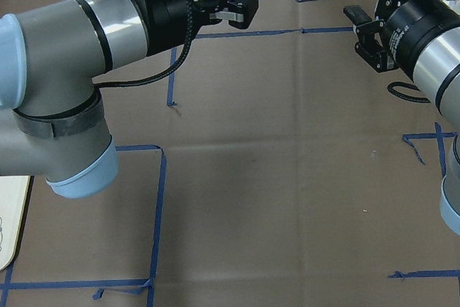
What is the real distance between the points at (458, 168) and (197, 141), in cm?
54.3
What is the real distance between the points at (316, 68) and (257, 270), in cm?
39.4
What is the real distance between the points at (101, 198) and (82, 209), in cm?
3.7
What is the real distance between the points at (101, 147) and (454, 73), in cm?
35.5
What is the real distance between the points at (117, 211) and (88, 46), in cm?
46.1
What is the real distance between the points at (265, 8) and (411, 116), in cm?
37.2
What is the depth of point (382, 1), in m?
0.53
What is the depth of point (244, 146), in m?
0.89
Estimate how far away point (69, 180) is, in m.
0.51
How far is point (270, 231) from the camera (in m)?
0.82
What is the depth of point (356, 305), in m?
0.77
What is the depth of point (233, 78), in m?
0.95
